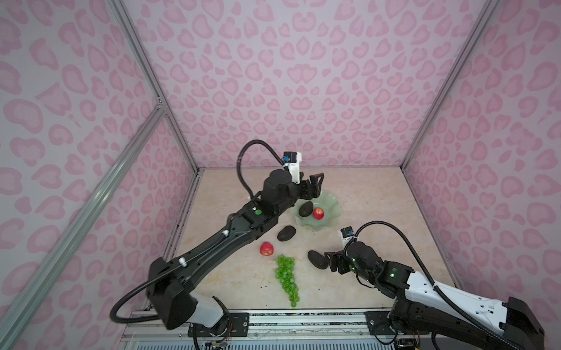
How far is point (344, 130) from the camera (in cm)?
108.6
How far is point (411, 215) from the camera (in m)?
1.036
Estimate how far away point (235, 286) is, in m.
0.838
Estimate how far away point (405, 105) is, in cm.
98.9
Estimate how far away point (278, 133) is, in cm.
110.1
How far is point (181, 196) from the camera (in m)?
1.141
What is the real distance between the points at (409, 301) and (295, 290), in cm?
36.8
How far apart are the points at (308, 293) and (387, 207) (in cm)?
55.7
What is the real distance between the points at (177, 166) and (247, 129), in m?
0.403
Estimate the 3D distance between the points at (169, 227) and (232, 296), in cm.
46.6
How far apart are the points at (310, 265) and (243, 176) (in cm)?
52.8
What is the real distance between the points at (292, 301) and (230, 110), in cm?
84.6
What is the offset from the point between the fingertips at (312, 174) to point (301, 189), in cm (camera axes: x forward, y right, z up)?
-8.7, -4.3, -4.8
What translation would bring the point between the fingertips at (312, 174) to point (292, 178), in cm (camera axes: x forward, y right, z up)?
-18.3, -7.1, -2.0
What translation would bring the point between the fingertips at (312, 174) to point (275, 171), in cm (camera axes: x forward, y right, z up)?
-16.8, -11.2, -0.2
